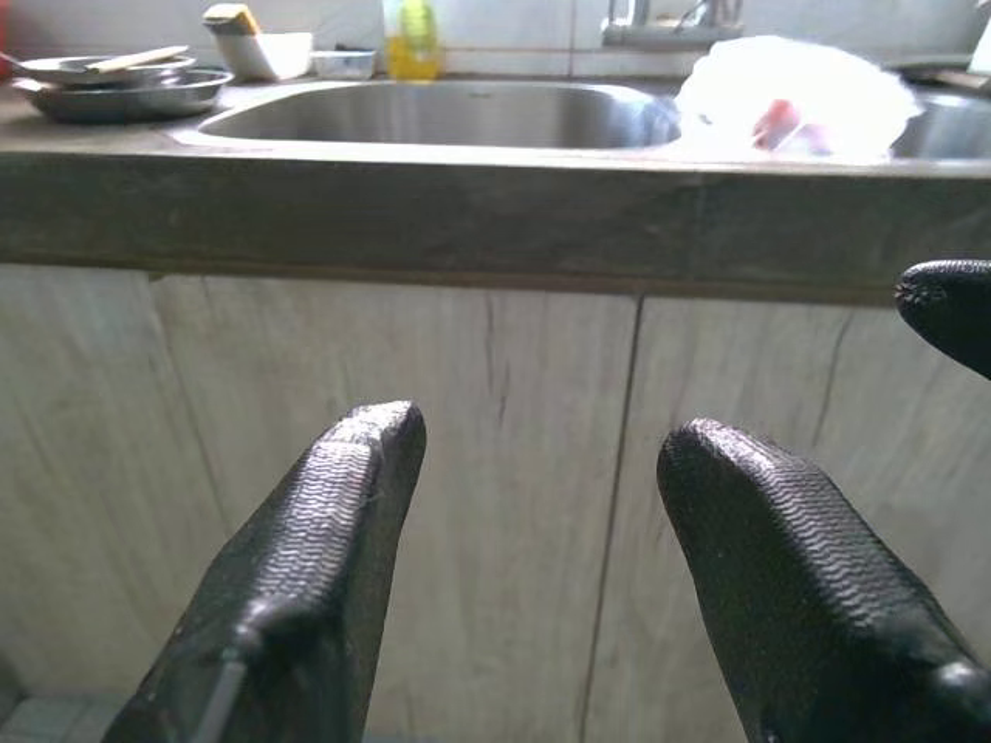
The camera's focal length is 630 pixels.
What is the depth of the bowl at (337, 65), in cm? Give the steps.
Physical span ≈ 8.0 cm
Endpoints: (315, 65), (373, 65)
Span in pixels = 373 − 315 = 58 px
Distance from the camera = focal length × physical span ÷ span in pixels = 630 × 8.0 ÷ 58 = 86.9 cm
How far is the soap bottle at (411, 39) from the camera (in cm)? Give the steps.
Physical span ≈ 7.0 cm
Endpoints: (385, 41), (436, 39)
Span in pixels = √((436 − 385)² + (41 − 39)²) = 51 px
Distance from the camera = focal length × physical span ÷ span in pixels = 630 × 7.0 ÷ 51 = 86.5 cm
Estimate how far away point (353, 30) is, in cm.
90.9
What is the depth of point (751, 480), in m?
0.077
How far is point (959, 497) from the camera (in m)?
0.510
